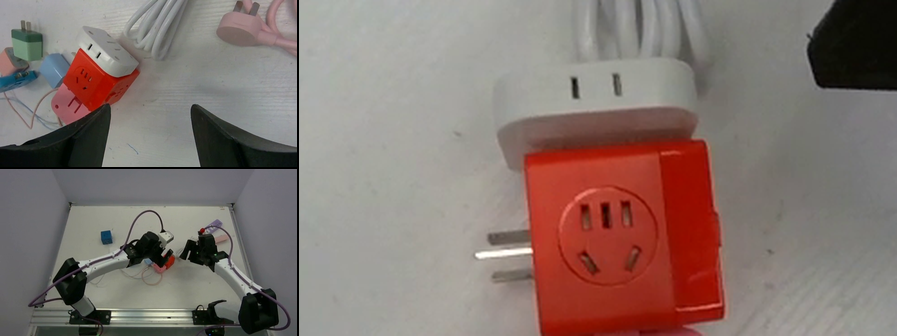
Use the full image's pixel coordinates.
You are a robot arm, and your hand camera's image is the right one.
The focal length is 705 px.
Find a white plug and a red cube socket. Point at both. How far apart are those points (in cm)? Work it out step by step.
White plug: pixel (593, 106), depth ≈ 20.7 cm
Red cube socket: pixel (622, 237), depth ≈ 21.8 cm
Offset across the image ≈ 3.9 cm
Depth offset = 21.8 - 20.7 = 1.1 cm
Total distance = √(offset across the image² + depth offset²) = √(3.9² + 1.1²) = 4.1 cm
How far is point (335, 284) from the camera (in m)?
0.269
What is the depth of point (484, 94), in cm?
27.7
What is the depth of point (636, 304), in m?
0.217
